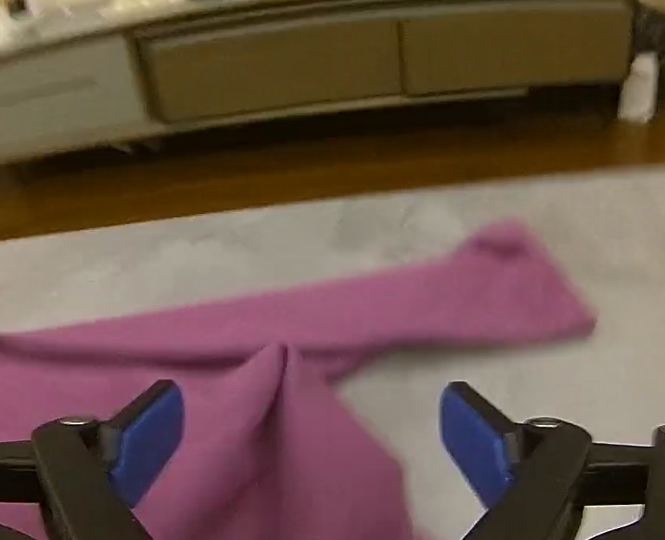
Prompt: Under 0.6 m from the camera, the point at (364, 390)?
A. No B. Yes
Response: B

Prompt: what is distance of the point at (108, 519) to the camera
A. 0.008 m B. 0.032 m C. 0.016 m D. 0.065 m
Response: D

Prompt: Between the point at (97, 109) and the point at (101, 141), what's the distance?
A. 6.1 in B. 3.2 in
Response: B

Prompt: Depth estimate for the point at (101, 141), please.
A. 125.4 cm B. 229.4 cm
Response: A

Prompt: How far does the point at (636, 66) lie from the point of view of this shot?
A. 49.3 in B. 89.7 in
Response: A

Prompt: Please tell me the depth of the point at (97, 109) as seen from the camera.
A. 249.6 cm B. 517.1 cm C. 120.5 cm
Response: C

